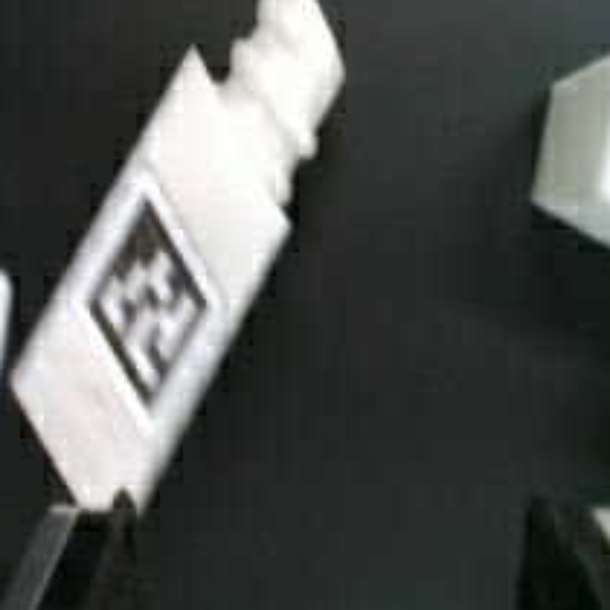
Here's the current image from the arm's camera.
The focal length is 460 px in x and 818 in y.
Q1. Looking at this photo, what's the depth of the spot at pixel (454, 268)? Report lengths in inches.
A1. Around 5.3 in.

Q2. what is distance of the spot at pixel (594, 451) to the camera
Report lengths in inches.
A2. Around 5.5 in.

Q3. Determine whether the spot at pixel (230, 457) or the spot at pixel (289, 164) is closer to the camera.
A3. The spot at pixel (289, 164).

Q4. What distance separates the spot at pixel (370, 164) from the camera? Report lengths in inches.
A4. Around 5.2 in.

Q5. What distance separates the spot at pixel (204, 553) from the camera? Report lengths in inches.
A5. Around 5.4 in.

